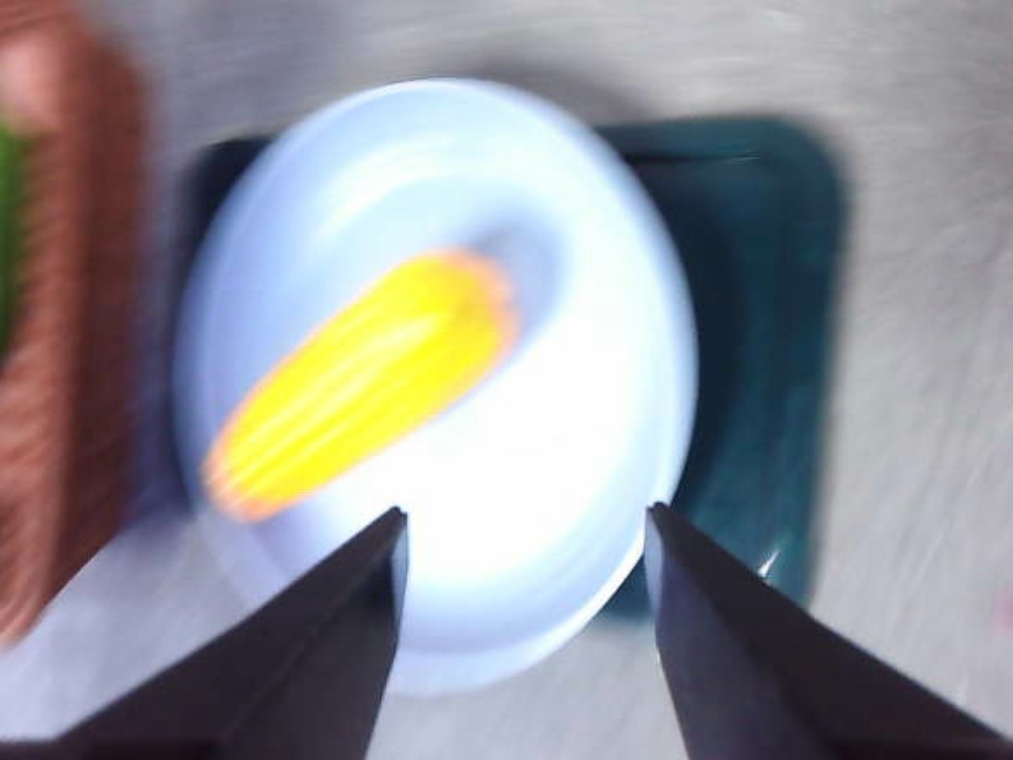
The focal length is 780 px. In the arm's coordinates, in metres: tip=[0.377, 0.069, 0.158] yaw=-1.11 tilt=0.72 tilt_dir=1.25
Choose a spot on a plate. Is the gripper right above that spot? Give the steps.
Plate: pixel (615, 346)
Spot straight below the gripper: (748, 486)
Offset right in the image ~ -0.037 m
Offset up in the image ~ 0.042 m
Image right, in the arm's axes = (cos(yaw), sin(yaw)) = (cos(-1.11), sin(-1.11)) = (0.445, -0.896)
Image up, in the arm's axes = (-sin(yaw), cos(yaw)) = (0.896, 0.445)
Move = offset right * image right + offset up * image up = -0.037 * (0.445, -0.896) + 0.042 * (0.896, 0.445) = (0.021, 0.052) m
Goal = tip + move = (0.377, 0.069) + (0.021, 0.052) = (0.398, 0.121) m
Length of the move = sqrt(0.021**2 + 0.052**2) = 0.056 m
Lined up (within 0.02 m)? 0.056 >= 0.02, so no
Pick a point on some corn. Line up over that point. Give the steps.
Corn: pixel (361, 382)
Spot straight below the gripper: (748, 486)
Offset right in the image ~ -0.105 m
Offset up in the image ~ 0.029 m
Image right, in the arm's axes = (cos(yaw), sin(yaw)) = (cos(-1.11), sin(-1.11)) = (0.445, -0.896)
Image up, in the arm's axes = (-sin(yaw), cos(yaw)) = (0.896, 0.445)
Move = offset right * image right + offset up * image up = -0.105 * (0.445, -0.896) + 0.029 * (0.896, 0.445) = (-0.021, 0.107) m
Goal = tip + move = (0.377, 0.069) + (-0.021, 0.107) = (0.356, 0.176) m
Length of the move = sqrt((-0.021)**2 + 0.107**2) = 0.109 m
Lined up already (within 0.02 m)? 0.109 >= 0.02, so no
